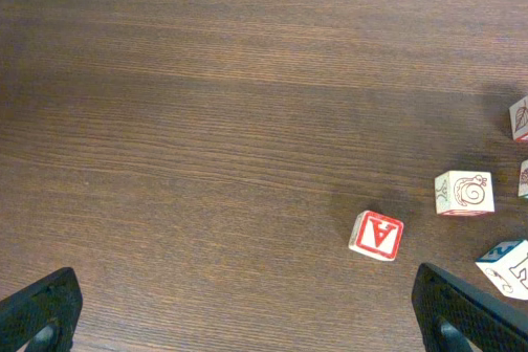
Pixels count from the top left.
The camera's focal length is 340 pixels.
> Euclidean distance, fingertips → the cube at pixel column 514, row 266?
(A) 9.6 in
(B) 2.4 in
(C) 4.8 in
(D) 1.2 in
A
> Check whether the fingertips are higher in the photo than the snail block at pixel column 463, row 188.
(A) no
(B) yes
A
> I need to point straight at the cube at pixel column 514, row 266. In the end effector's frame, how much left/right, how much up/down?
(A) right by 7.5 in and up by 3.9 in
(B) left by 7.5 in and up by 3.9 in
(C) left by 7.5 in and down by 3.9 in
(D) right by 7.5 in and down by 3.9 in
D
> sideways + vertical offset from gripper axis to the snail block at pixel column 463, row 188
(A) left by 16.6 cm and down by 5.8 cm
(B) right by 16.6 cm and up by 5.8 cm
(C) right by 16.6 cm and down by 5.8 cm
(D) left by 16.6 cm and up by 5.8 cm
C
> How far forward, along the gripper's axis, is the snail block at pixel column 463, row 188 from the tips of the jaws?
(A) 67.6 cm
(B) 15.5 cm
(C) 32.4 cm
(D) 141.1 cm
B
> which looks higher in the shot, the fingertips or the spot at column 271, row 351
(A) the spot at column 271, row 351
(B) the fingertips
B
